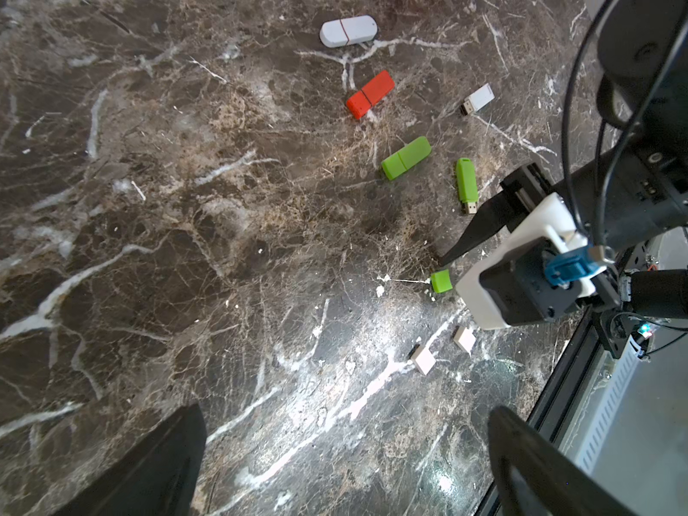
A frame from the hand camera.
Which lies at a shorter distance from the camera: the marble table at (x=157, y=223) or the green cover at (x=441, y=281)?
marble table
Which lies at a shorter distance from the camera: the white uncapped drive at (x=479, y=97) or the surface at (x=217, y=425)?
surface at (x=217, y=425)
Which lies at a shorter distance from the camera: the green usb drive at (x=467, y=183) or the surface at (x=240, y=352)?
surface at (x=240, y=352)
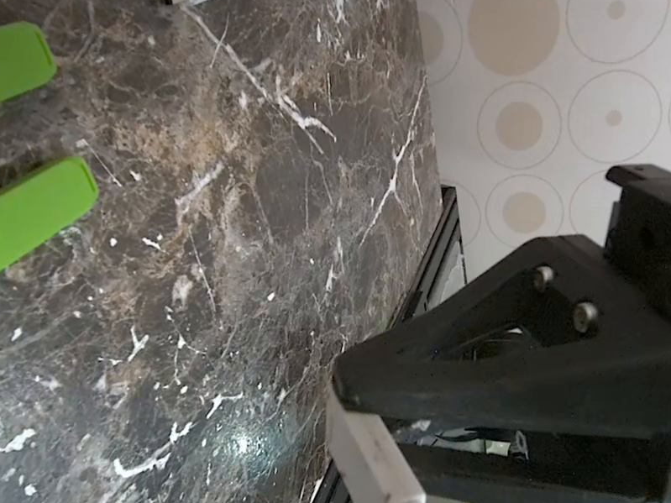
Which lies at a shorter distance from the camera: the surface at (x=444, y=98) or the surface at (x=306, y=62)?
surface at (x=306, y=62)
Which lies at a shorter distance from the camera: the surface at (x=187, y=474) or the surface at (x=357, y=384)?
surface at (x=357, y=384)
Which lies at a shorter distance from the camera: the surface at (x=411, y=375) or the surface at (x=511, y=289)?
surface at (x=411, y=375)
